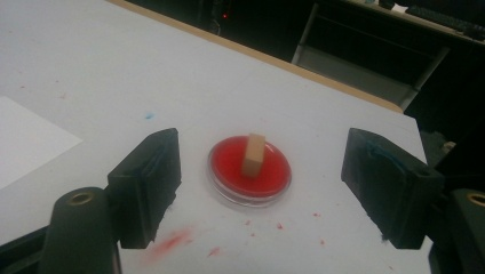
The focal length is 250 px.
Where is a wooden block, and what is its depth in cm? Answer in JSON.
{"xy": [253, 160], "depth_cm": 20.3}
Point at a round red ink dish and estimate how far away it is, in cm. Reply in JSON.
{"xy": [256, 191], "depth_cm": 20.9}
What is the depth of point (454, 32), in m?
1.181
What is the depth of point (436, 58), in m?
1.327
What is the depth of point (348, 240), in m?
0.211
